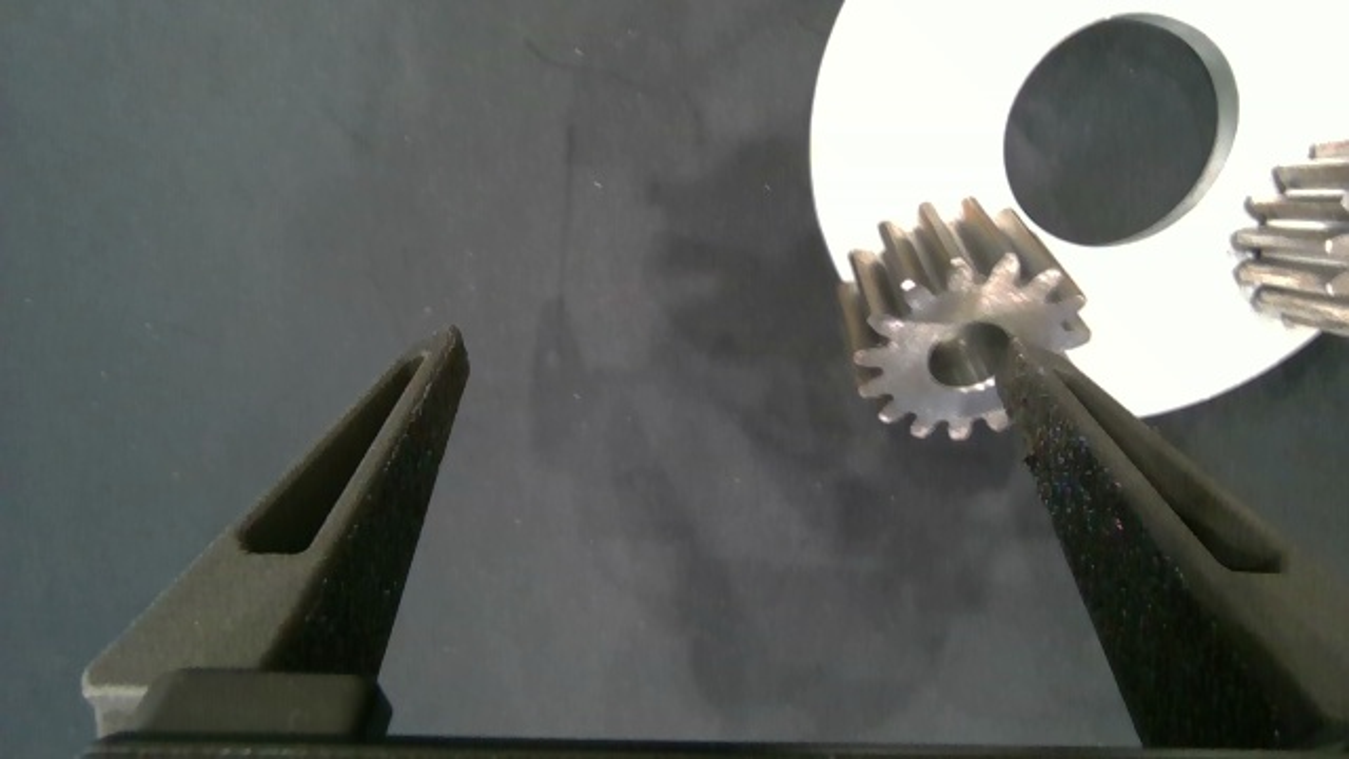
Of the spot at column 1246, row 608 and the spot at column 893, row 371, the spot at column 1246, row 608 is higher.
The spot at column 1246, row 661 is 12 cm above the table.
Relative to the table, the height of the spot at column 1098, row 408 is 8 cm.
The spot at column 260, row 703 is 14 cm above the table.
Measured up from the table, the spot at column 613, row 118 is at 0 cm.
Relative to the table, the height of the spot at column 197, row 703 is 14 cm.
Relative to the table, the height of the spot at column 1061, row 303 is 6 cm.
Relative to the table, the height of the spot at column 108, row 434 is 0 cm.
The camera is 18 cm above the table.
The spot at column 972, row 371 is 5 cm above the table.
